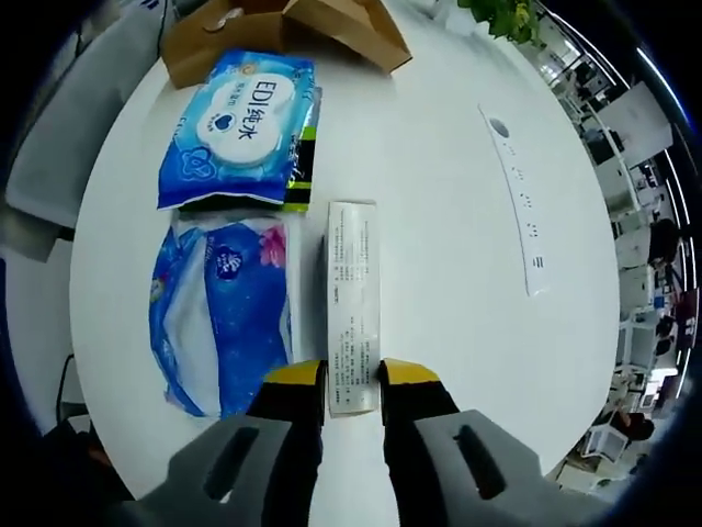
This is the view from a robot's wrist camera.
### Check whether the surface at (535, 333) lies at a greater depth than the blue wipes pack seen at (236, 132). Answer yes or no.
Yes

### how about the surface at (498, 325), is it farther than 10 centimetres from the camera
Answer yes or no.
Yes

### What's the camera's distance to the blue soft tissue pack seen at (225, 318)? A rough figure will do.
Around 10 centimetres

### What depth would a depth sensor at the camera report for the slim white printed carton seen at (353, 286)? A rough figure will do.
Around 12 centimetres

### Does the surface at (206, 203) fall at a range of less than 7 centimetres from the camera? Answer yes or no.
No

